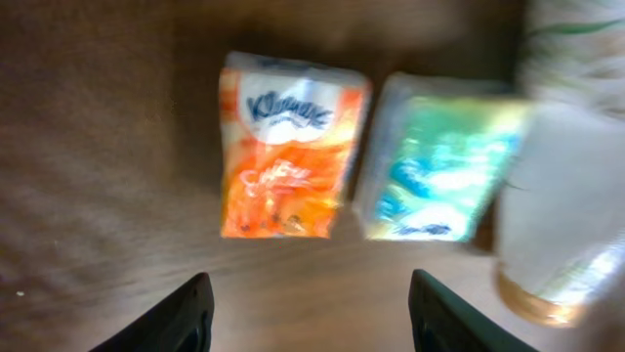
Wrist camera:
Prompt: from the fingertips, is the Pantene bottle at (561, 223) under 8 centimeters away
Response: No.

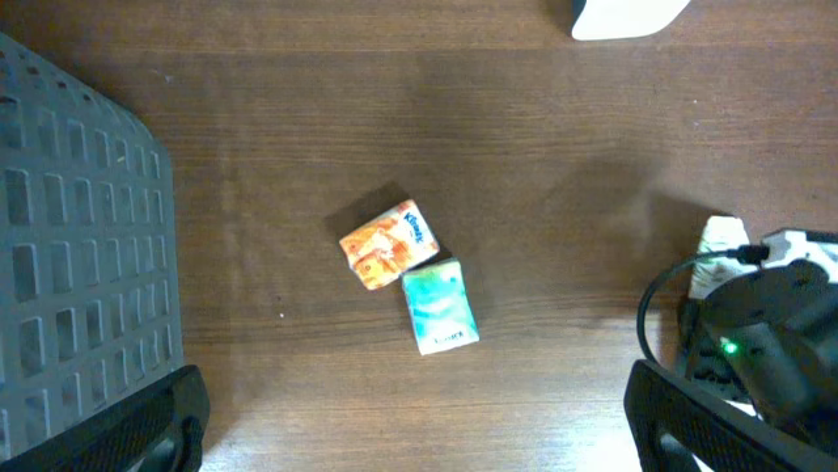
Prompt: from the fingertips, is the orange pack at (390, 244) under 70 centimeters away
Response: Yes.

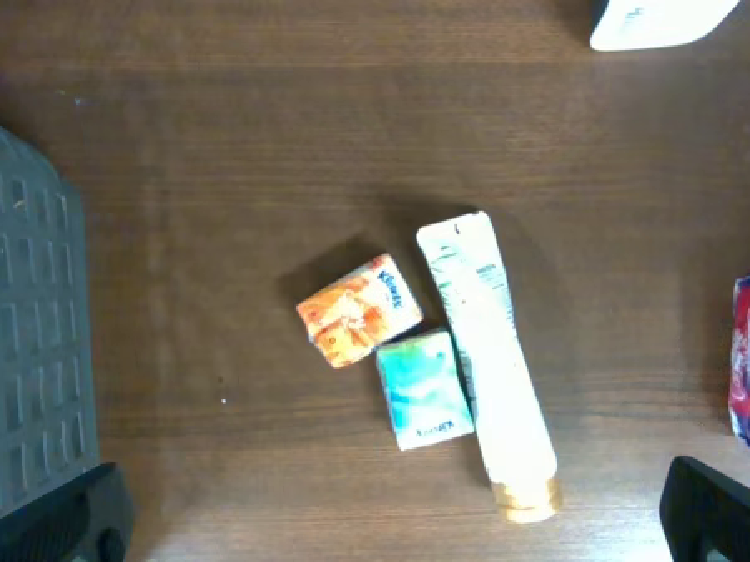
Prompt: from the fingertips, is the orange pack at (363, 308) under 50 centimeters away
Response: Yes.

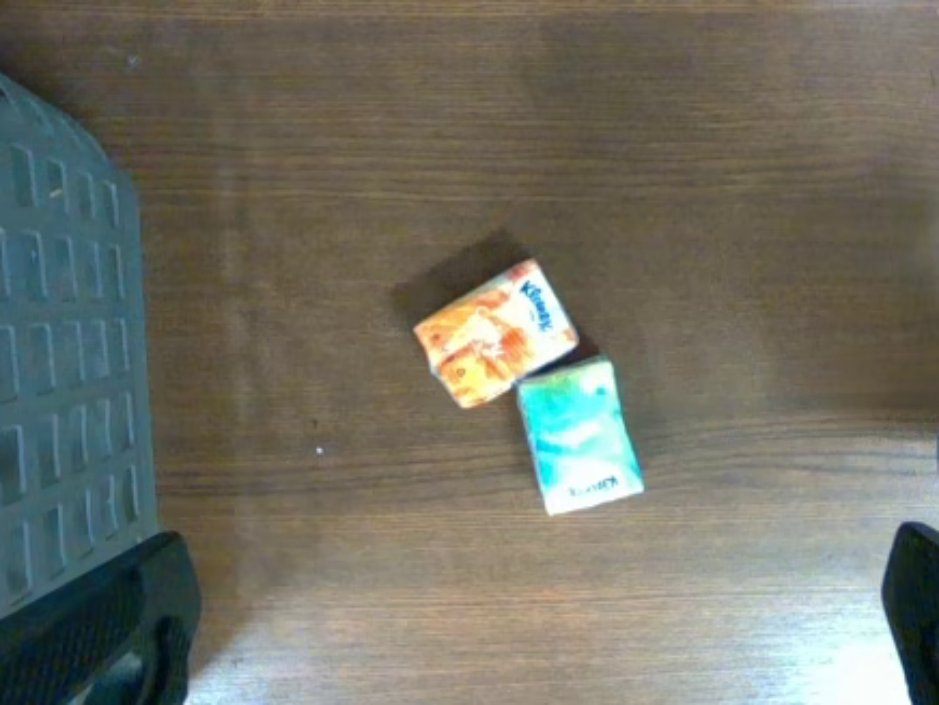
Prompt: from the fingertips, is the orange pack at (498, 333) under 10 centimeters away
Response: No.

